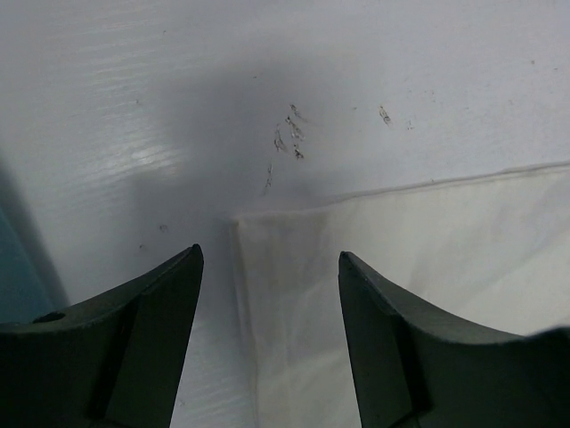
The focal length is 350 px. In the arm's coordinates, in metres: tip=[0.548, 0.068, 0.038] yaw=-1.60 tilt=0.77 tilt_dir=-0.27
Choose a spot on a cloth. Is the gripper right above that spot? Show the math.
Cloth: pixel (479, 245)
Spot straight below the gripper: (262, 247)
Offset right in the image ≈ 0.124 m
Offset up in the image ≈ -0.004 m
Image right, in the arm's axes = (cos(yaw), sin(yaw)) = (cos(-1.60), sin(-1.60)) = (-0.029, -1.000)
Image up, in the arm's axes = (-sin(yaw), cos(yaw)) = (1.000, -0.029)
Move = offset right · image right + offset up · image up = 0.124 · (-0.029, -1.000) + (-0.004) · (1.000, -0.029) = (-0.008, -0.124) m
Goal = tip + move = (0.548, 0.068) + (-0.008, -0.124) = (0.540, -0.056) m
Distance to move = √((-0.008)² + (-0.124)²) = 0.124 m
Lined up (within 0.02 m)? 0.124 ≥ 0.02, so no
